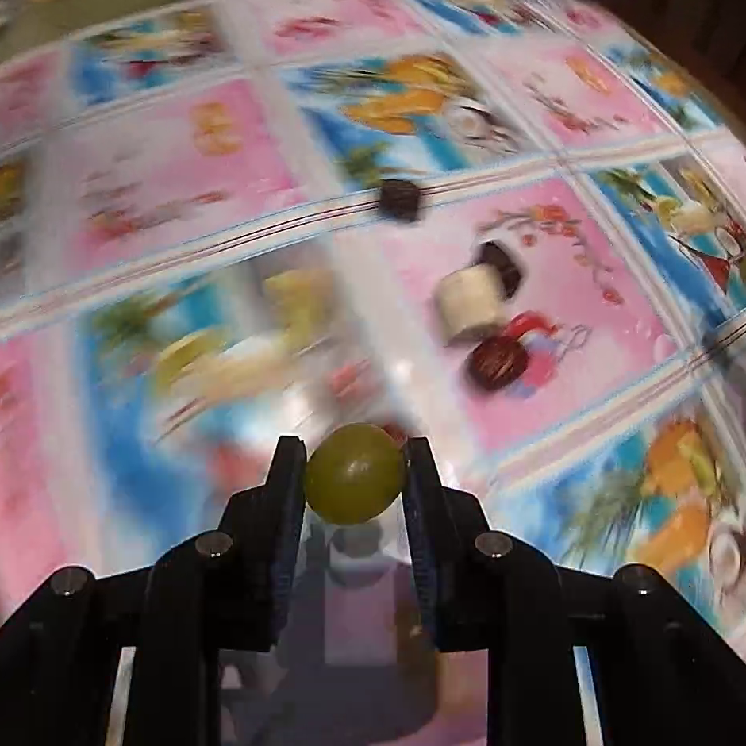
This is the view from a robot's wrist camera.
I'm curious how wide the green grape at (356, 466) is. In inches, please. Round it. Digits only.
1

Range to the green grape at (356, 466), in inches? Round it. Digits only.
4

